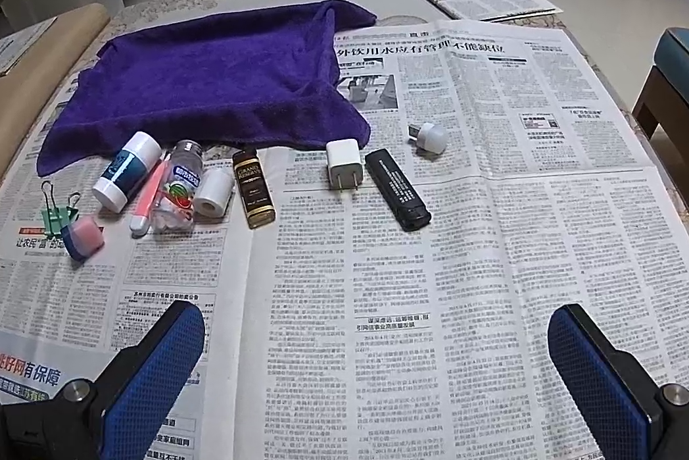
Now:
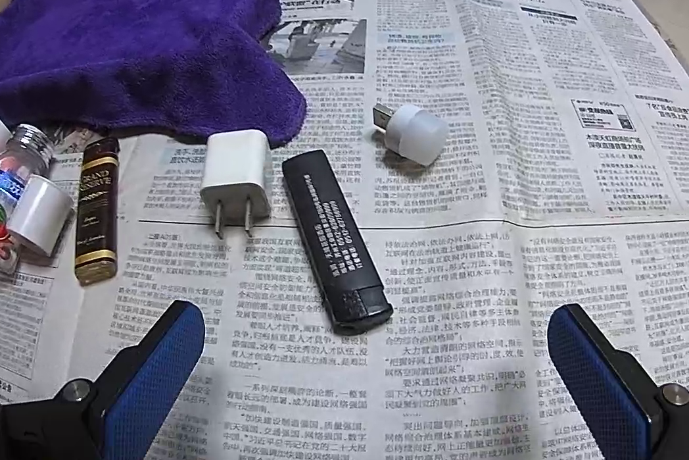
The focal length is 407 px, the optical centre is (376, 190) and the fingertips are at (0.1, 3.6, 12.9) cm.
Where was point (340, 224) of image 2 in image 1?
[401, 181]
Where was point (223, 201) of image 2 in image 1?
[340, 174]
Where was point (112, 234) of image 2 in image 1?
[269, 198]
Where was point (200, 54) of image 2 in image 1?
[311, 100]
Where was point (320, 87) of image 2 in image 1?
[374, 117]
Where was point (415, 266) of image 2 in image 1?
[439, 199]
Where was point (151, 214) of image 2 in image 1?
[290, 187]
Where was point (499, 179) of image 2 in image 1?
[477, 157]
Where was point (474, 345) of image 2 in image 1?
[471, 229]
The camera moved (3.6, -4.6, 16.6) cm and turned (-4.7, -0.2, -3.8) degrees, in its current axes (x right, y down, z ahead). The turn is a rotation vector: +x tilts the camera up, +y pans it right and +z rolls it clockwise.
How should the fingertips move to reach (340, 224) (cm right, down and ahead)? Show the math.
In image 1: (401, 181)
Lens distortion: small
With the camera's turn undone = (401, 181) rotated by (4.7, 0.2, 3.8) degrees = (404, 149)
Disparity in y = 149 - 224 = -75 px
Pixels from centre = 149 - 190 = -41 px
Depth = (focal length * move down - pixels from centre * move ahead) / disparity = (407 * (-4.6) - (-41) * 16.6) / (-75) = (-1872.2 - (-680.6)) / (-75) = -1191.6 / (-75) = 15.9 cm
Right of the camera = (x - centre x) * depth / focal length = (340 - 376) * 15.9 / 407 = -1.4 cm
Down from the camera = (y - centre y) * depth / focal length = (224 - 190) * 15.9 / 407 = 1.3 cm
From the fingertips = (right, down, depth) - fingertips = (-1.4, 1.3, 15.9) - (0.1, 3.6, 12.9) = (-1.5, -2.3, 3.0) cm
Would the fingertips close on that exact spot? no
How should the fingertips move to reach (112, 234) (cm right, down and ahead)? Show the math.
In image 1: (269, 198)
Lens distortion: too large to triangulate
Depth by eye ~ 15.6 cm
Right of the camera ~ -12.0 cm
Down from the camera ~ 2.0 cm
From the fingertips = (right, down, depth) - fingertips = (-12.0, 2.0, 15.6) - (0.1, 3.6, 12.9) = (-12.1, -1.6, 2.7) cm
Would the fingertips close on that exact spot? no
